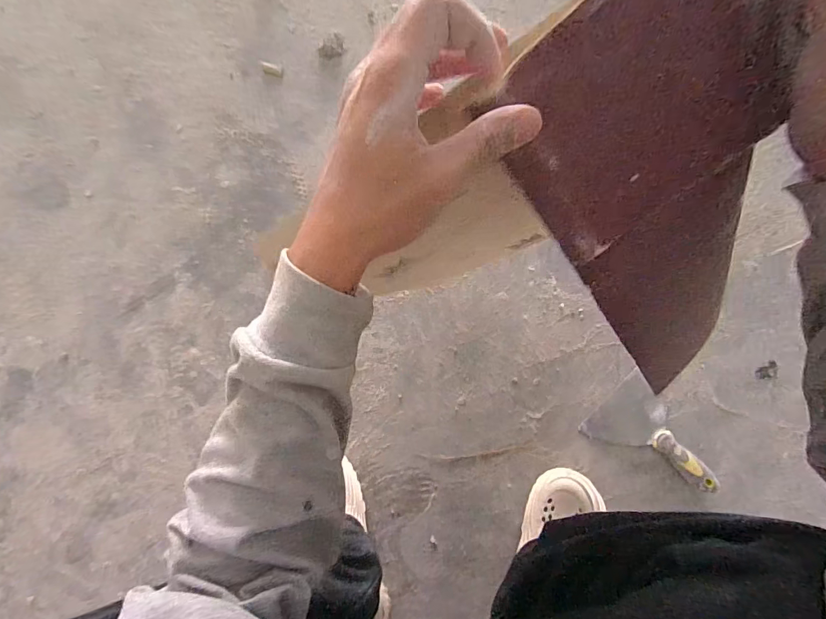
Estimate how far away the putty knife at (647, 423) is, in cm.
61.5
